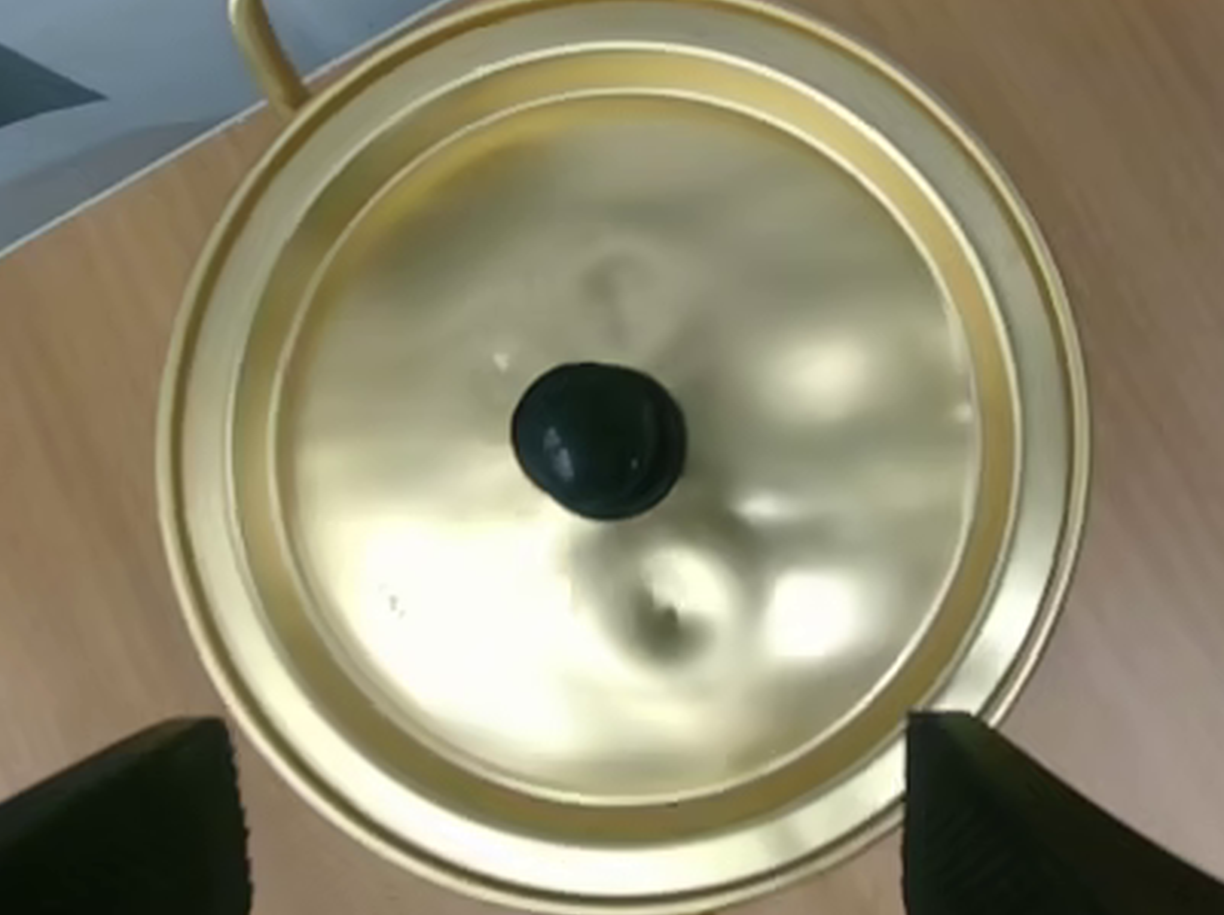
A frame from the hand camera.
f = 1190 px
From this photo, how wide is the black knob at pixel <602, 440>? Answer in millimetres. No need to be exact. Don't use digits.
Thirty millimetres.

